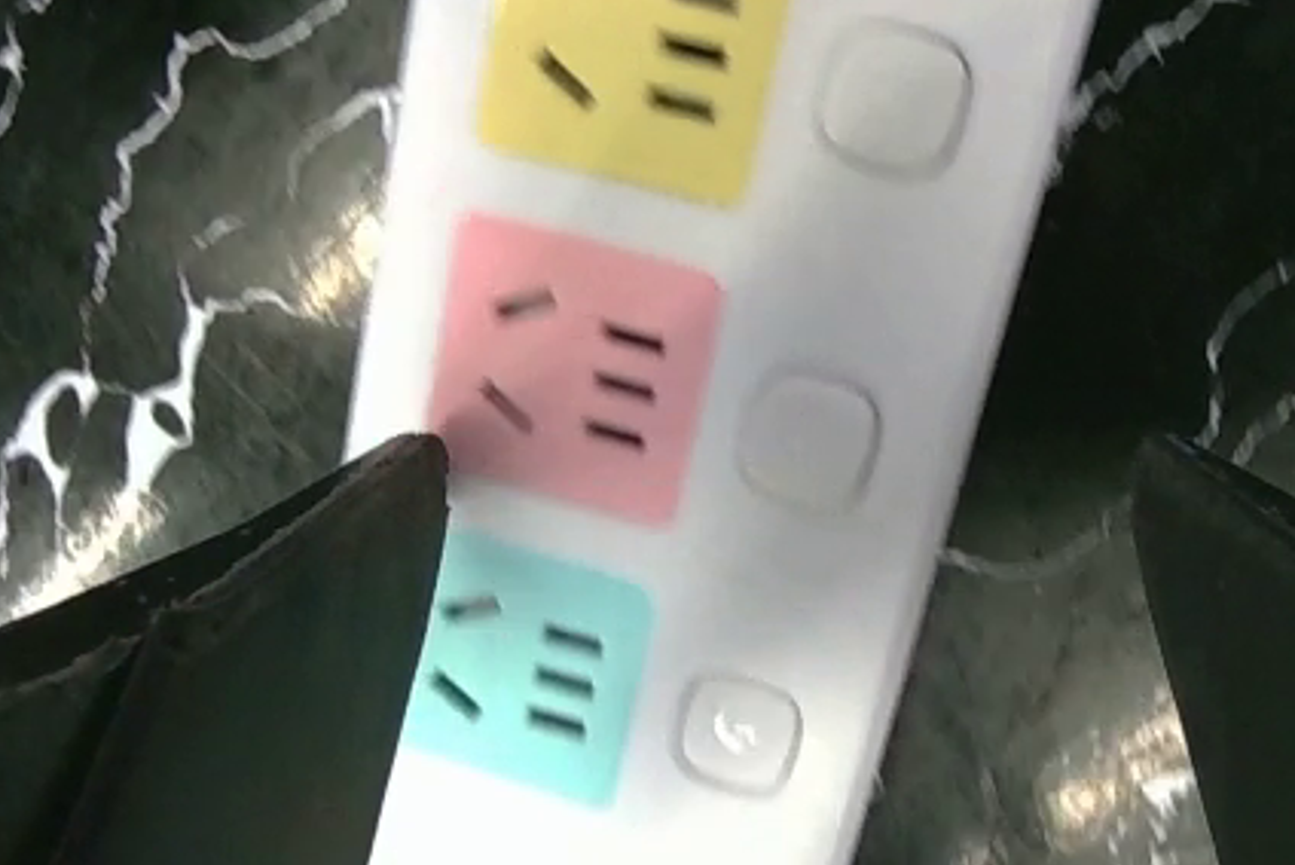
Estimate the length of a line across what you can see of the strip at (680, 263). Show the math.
Actual size: about 7.6 cm
Edges: (387, 219), (1009, 314)
Apparent size = sqrt((1009 - 387)^2 + (314 - 219)^2) = 629 px
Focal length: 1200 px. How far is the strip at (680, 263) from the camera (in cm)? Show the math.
Distance from the camera = focal length * actual size / apparent size = 1200 * 7.6 / 629 = 14.5 cm
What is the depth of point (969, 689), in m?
0.181
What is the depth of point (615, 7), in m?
0.137
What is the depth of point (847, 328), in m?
0.141
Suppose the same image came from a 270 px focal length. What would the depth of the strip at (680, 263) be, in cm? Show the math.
Distance from the camera = focal length * actual size / apparent size = 270 * 7.6 / 629 = 3.3 cm
